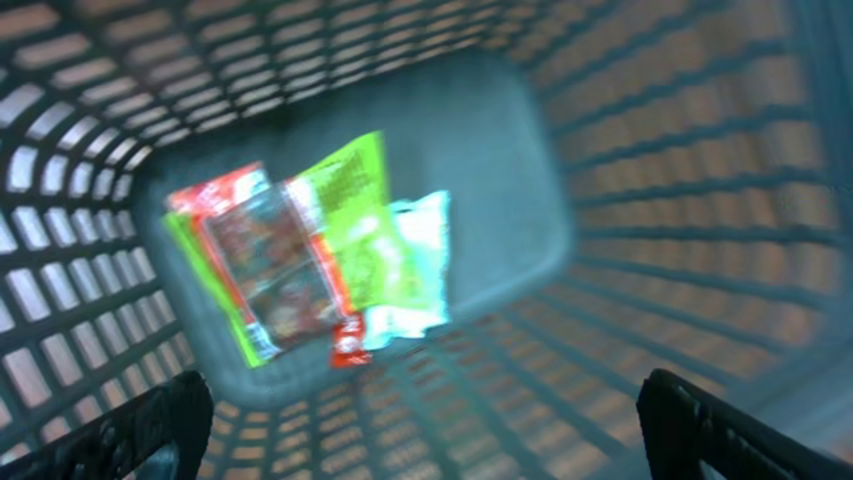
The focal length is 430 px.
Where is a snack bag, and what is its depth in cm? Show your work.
Position in the image: (339, 191)
Opposite edges: (331, 155), (373, 305)
Apparent span = sqrt((373 - 331)**2 + (305 - 155)**2) = 156 px
Physical span ~ 12.5 cm
Depth = focal length * physical span / apparent span = 430 * 12.5 / 156 = 34.5 cm
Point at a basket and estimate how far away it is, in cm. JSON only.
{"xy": [623, 126], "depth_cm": 32.4}
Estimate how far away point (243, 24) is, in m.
0.221
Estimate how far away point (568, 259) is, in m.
0.414
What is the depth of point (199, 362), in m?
0.339
